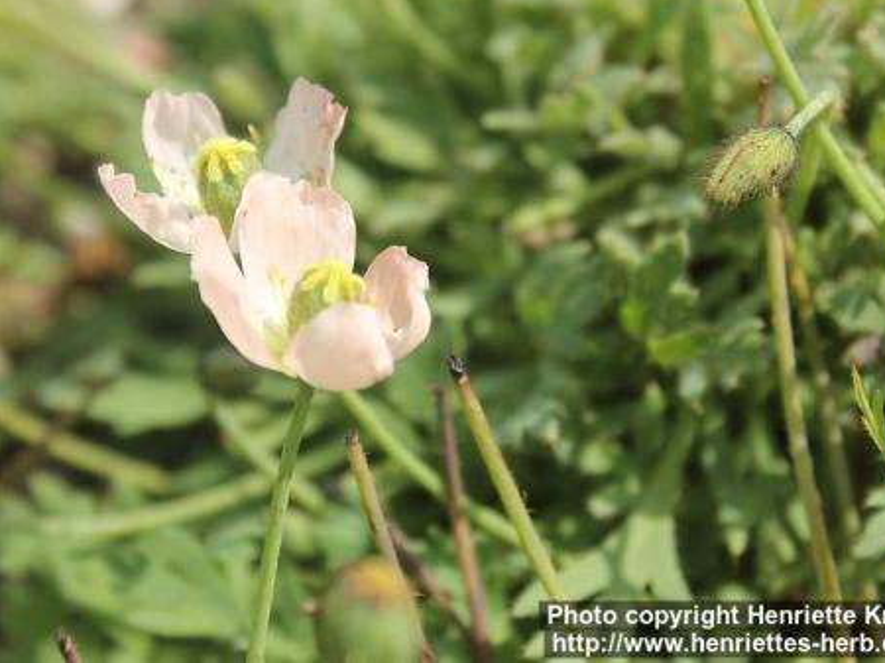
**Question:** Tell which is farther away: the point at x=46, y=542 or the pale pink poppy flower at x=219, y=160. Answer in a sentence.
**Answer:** That's the point at x=46, y=542.

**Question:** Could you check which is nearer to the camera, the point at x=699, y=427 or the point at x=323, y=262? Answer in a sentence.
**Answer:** It's the point at x=323, y=262.

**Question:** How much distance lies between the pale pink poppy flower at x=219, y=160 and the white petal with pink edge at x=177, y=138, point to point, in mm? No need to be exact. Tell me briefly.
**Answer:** About 16 mm.

